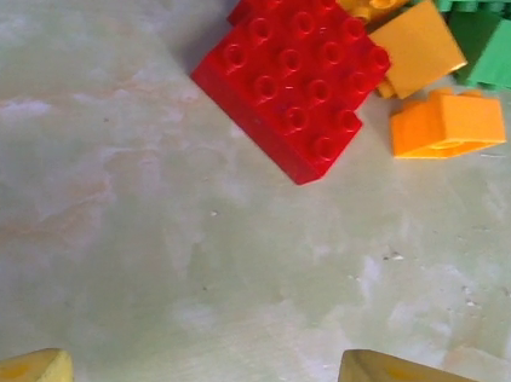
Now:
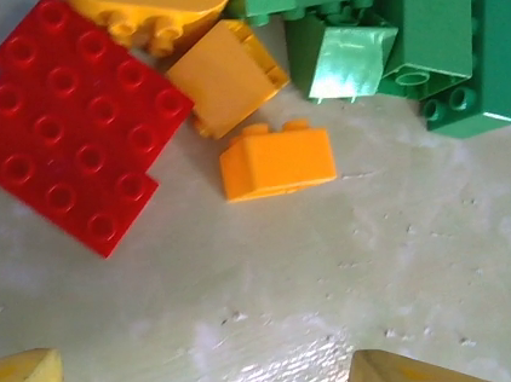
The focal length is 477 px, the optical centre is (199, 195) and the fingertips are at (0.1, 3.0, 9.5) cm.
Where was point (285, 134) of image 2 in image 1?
[469, 98]
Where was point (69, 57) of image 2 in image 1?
[307, 6]
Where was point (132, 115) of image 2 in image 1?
[352, 62]
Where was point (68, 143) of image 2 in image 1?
[303, 75]
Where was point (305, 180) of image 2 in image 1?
[482, 139]
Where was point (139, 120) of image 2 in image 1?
[357, 67]
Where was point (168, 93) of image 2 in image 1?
[379, 50]
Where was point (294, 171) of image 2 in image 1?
[475, 129]
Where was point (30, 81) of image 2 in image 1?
[278, 19]
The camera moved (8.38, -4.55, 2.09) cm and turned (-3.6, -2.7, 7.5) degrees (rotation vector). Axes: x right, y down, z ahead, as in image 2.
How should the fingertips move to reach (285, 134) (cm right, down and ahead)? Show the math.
Match in image 1: (469, 98)
Lens distortion: small
With the camera's turn undone = (469, 98) rotated by (3.6, 2.7, -7.5) degrees = (487, 25)
Shift in x = 487 − 285 = 202 px
Pixels from centre = 487 − 199 = 288 px
Depth = (focal length × move right − pixels from centre × move ahead) ÷ shift = (477 × 8.38 − 288 × 2.09) ÷ 202 = (3997.26 − 601.92) ÷ 202 = 3395.34 ÷ 202 = 16.8 cm
Right of the camera = (x − centre x) × depth ÷ focal length = (285 − 199) × 16.8 ÷ 477 = 3.0 cm
Down from the camera = (y − centre y) × depth ÷ focal length = (134 − 195) × 16.8 ÷ 477 = -2.1 cm
Offset = (right, down, depth) − fingertips = (3.0, -2.1, 16.8) − (0.1, 3.0, 9.5) = (2.9, -5.1, 7.3) cm
If I closed now, would that point be between the fingertips? no
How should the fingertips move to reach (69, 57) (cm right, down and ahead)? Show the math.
Match in image 1: (307, 6)
Lens distortion: small
With the camera's turn undone = (307, 6) rotated by (3.6, 2.7, -7.5) degrees = (306, -46)
Shift in x = 306 − 69 = 237 px
Pixels from centre = 306 − 199 = 107 px
Depth = (focal length × move right − pixels from centre × move ahead) ÷ shift = (477 × 8.38 − 107 × 2.09) ÷ 237 = (3997.26 − 223.63) ÷ 237 = 3773.63 ÷ 237 = 15.9 cm
Right of the camera = (x − centre x) × depth ÷ focal length = (69 − 199) × 15.9 ÷ 477 = -4.3 cm
Down from the camera = (y − centre y) × depth ÷ focal length = (57 − 195) × 15.9 ÷ 477 = -4.6 cm
Offset = (right, down, depth) − fingertips = (-4.3, -4.6, 15.9) − (0.1, 3.0, 9.5) = (-4.4, -7.6, 6.4) cm
If I closed now, would that point be between the fingertips? no
